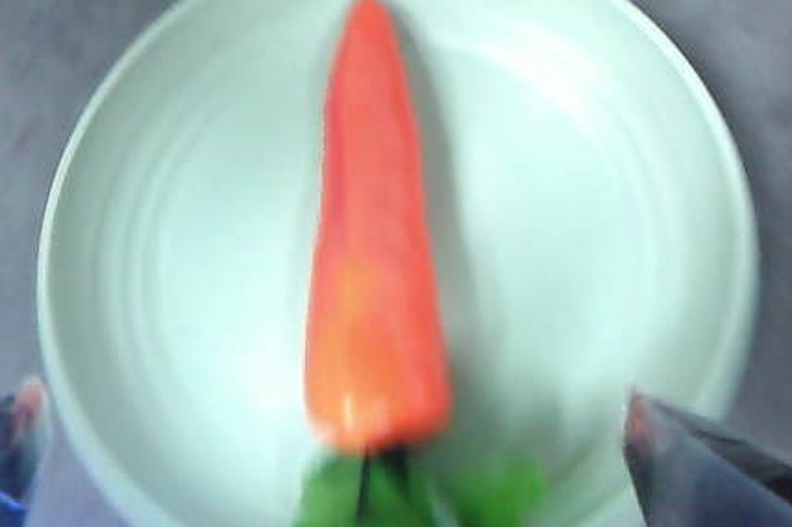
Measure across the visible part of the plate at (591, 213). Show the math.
Real size: about 19.7 cm
Edge pixels: (39, 275), (755, 275)
Size in the image = 755 - 39 = 716 px
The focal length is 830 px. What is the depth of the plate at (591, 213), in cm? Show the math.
Depth = focal length * real size / size in the image = 830 * 19.7 / 716 = 22.8 cm
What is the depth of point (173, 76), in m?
0.266
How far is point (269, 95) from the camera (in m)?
0.269
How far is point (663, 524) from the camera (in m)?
0.096
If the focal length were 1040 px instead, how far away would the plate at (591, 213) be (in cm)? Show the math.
Depth = focal length * real size / size in the image = 1040 * 19.7 / 716 = 28.6 cm
